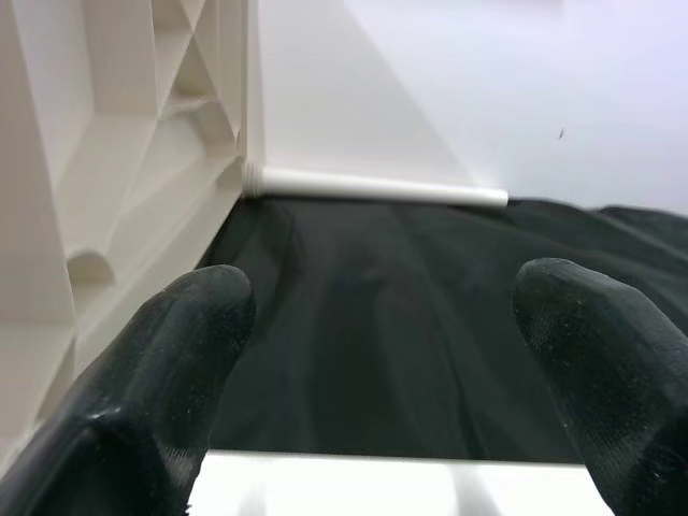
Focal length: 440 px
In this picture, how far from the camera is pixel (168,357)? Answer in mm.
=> About 64 mm from the camera.
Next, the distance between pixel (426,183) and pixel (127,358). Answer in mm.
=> That's roughly 599 mm.
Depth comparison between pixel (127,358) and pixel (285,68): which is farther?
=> Pixel (285,68) is further away.
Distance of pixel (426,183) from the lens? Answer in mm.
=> Around 630 mm.
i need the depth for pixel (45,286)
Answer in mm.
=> It's roughly 140 mm from the lens.
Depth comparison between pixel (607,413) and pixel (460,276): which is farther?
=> Pixel (460,276) is the farther one.
